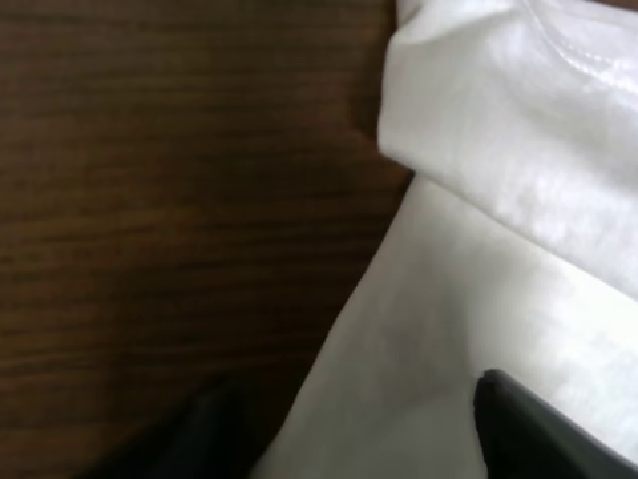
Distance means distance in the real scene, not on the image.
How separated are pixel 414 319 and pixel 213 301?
49 mm

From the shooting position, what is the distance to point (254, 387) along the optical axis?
10.2 cm

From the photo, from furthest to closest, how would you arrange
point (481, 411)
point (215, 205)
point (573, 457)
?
point (215, 205) > point (481, 411) > point (573, 457)

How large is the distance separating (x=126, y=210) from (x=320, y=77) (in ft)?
0.200

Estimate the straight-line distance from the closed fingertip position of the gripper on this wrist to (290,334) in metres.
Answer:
0.021

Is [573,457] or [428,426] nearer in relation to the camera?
[573,457]

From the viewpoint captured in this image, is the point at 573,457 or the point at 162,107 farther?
the point at 162,107

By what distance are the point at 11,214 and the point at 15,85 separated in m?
0.034

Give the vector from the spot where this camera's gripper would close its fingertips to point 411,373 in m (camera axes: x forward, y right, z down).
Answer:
(0.007, 0.014, -0.002)

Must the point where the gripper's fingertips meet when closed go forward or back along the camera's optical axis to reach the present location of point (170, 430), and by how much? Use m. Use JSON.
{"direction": "back", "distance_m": 0.027}

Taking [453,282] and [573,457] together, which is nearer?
[573,457]

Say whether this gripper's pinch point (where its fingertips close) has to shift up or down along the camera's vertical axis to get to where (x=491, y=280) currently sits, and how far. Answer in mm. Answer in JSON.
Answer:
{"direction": "up", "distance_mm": 23}

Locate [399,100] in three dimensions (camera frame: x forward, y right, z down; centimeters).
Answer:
(11.3, 2.1, -3.7)

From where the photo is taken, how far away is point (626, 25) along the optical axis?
0.402 feet

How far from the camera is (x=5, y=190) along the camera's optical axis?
0.110m

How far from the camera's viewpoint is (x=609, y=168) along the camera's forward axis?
0.108 meters

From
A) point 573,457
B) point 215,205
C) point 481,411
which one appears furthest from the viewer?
point 215,205

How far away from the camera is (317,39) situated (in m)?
0.122

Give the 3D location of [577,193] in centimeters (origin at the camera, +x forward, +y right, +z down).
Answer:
(10.5, 6.7, -1.2)

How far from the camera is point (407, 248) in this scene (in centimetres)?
10.9

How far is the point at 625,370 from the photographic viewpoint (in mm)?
105

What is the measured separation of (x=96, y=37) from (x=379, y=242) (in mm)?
92

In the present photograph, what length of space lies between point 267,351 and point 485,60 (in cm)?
9.4

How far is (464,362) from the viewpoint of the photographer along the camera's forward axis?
103mm

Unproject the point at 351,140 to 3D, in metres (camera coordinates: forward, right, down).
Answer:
(0.116, 0.009, -0.027)

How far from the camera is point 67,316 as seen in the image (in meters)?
0.104

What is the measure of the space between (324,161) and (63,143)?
2.56 inches
